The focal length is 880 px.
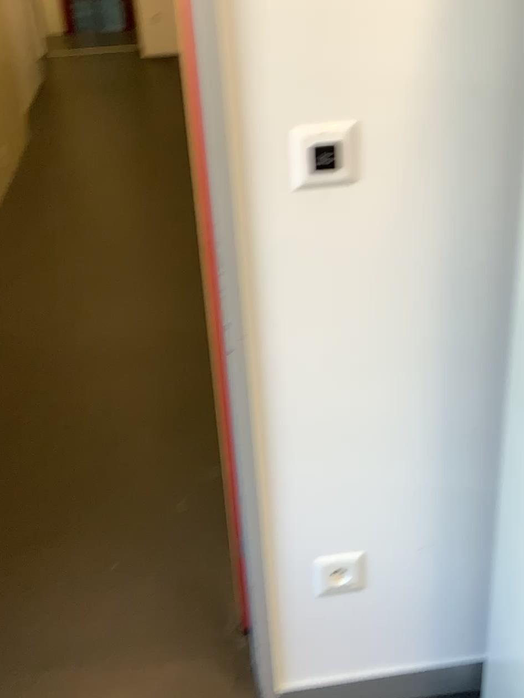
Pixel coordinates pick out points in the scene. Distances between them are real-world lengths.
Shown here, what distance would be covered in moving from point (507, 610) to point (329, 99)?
0.91m

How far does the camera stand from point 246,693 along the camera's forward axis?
1841 mm

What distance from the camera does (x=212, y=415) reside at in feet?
8.73

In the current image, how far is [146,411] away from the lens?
2.85 meters

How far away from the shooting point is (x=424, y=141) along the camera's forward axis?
129 centimetres

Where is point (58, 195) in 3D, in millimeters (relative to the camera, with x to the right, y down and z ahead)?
(-1119, -847, 4874)

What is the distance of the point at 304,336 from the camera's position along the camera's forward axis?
1417 millimetres

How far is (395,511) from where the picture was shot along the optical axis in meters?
1.61

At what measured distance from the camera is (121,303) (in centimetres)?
359

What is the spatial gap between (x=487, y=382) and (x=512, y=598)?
363mm

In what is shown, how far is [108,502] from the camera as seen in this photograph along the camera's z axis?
2450 mm

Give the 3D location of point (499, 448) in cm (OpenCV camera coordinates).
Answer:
(41, 17, 151)

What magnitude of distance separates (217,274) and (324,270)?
0.17 m

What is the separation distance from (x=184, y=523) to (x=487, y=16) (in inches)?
61.3

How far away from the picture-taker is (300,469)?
1537mm

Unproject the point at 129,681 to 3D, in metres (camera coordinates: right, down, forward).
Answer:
(-0.28, 0.71, 1.90)

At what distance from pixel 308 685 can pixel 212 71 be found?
1.22m
